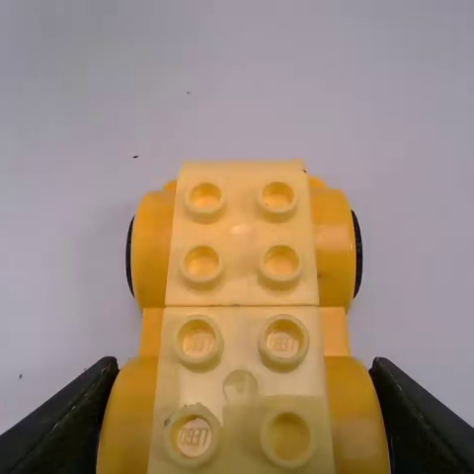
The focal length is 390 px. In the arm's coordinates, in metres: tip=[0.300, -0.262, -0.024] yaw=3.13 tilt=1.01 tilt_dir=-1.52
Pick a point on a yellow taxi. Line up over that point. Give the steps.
Yellow taxi: at (242, 233)
Where the gripper would land: (240, 380)
Gap right in the image ≈ 0.003 m
Gap up in the image ≈ 0.025 m
Image right, in the arm's axes = (cos(yaw), sin(yaw)) = (cos(3.13), sin(3.13)) = (-1.000, 0.012)
Image up, in the arm's axes = (-sin(yaw), cos(yaw)) = (-0.012, -1.000)
Move = gap right × image right + gap up × image up = 0.003 × (-1.000, 0.012) + 0.025 × (-0.012, -1.000) = (-0.003, -0.025) m
Goal = tip + move = (0.300, -0.262) + (-0.003, -0.025) = (0.297, -0.287) m
Distance to move = √((-0.003)² + (-0.025)²) = 0.025 m
Lined up before moving (within 0.02 m)? 0.025 ≥ 0.02, so no
